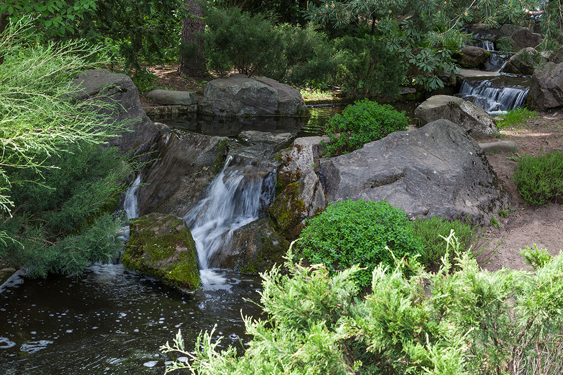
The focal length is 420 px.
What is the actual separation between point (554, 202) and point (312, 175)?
12.3 feet

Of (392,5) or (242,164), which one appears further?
(242,164)

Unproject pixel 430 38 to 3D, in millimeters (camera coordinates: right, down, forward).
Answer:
(2083, -2079, 5863)

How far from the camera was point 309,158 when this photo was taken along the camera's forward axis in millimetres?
7480

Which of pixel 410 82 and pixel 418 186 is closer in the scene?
pixel 418 186

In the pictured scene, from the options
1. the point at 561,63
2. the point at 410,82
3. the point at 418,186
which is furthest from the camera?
the point at 410,82

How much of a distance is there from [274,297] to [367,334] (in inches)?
20.3

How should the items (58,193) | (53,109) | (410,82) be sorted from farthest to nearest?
1. (410,82)
2. (58,193)
3. (53,109)

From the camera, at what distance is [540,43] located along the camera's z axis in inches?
247

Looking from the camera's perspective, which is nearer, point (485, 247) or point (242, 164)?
point (485, 247)

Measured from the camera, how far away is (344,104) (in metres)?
15.9

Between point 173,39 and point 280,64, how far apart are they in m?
5.66

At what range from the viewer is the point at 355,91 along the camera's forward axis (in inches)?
639

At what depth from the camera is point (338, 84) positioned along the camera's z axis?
16.9 metres

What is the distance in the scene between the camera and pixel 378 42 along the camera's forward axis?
15438 mm

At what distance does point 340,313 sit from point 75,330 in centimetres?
353

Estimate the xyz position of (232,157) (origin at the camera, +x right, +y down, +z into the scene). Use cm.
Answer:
(-94, -58, 815)

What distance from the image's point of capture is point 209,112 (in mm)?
12781

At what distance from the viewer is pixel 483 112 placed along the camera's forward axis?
9797 millimetres

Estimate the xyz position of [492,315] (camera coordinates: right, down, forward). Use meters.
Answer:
(0.95, 0.58, 1.90)

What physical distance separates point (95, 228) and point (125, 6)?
913 centimetres

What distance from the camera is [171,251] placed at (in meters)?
5.81

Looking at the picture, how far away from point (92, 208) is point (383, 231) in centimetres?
364
